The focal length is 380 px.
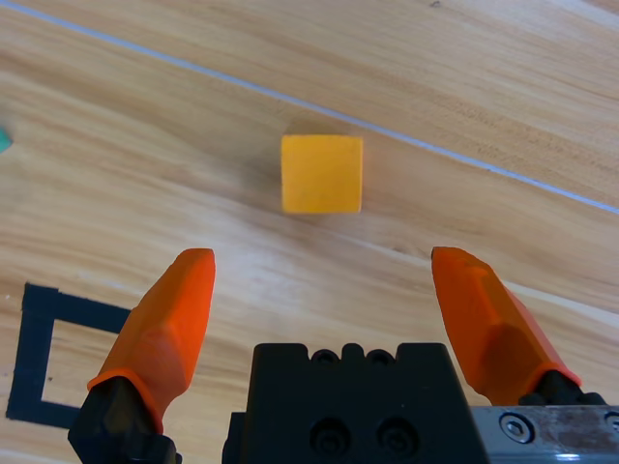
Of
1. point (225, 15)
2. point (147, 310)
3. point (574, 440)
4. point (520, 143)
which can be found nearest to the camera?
point (574, 440)

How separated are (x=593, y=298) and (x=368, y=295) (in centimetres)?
15.6

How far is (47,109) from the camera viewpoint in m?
0.211

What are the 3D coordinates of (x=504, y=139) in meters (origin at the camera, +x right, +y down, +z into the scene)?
(0.118, -0.060, 0.227)

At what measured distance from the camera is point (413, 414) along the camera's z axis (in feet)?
0.218

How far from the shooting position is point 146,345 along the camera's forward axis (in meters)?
0.091

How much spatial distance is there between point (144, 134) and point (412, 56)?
0.159 m

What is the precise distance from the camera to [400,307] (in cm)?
25.2

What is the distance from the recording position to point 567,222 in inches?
9.54

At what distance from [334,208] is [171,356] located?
0.382 feet

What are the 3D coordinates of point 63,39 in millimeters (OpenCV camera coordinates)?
(-133, -109, 203)

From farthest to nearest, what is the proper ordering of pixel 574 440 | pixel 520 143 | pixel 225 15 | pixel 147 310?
pixel 520 143, pixel 225 15, pixel 147 310, pixel 574 440

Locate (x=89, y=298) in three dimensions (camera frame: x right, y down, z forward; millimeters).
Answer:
(-140, 37, 240)

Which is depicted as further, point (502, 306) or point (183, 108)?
point (183, 108)

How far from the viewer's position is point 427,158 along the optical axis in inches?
8.95

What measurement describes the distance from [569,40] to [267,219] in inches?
7.97

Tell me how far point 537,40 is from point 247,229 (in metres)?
0.200

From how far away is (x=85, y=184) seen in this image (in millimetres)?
222

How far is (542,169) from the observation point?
23.3cm

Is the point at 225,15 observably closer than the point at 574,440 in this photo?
No

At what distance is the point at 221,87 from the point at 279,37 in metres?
0.042

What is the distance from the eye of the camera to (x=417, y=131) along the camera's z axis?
22.3 cm
